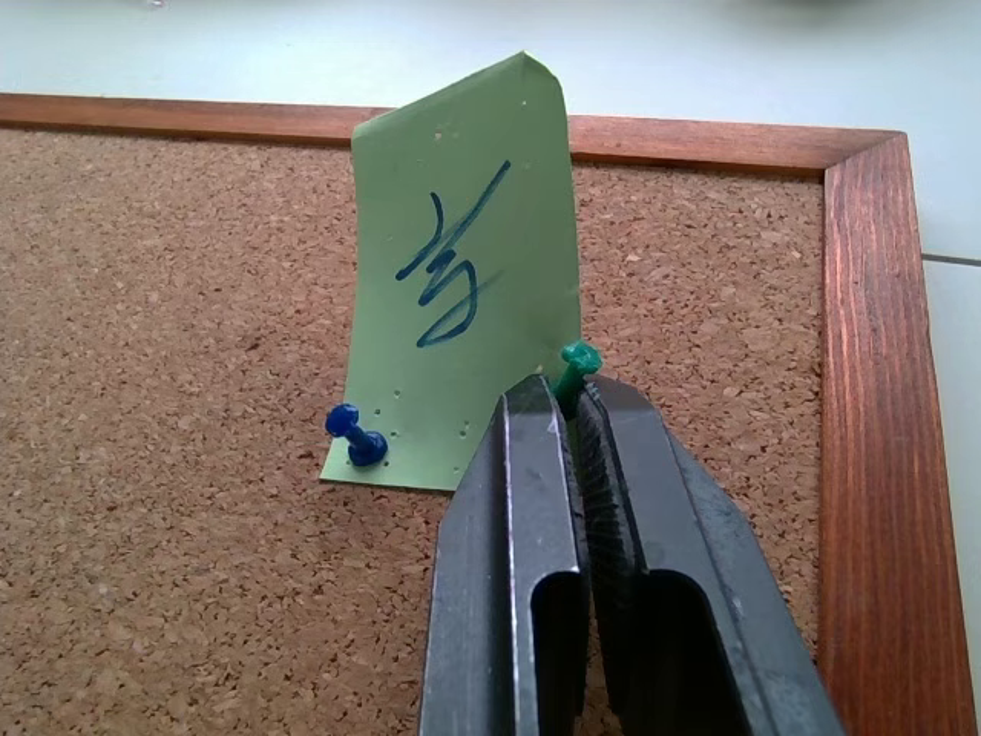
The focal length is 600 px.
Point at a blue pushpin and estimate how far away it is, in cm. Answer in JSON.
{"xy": [365, 445], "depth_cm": 11.1}
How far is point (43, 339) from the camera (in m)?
0.146
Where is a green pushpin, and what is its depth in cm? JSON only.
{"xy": [584, 359], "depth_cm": 9.7}
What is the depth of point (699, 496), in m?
0.067
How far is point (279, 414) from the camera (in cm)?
12.3
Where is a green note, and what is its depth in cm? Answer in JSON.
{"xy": [468, 259], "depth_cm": 11.1}
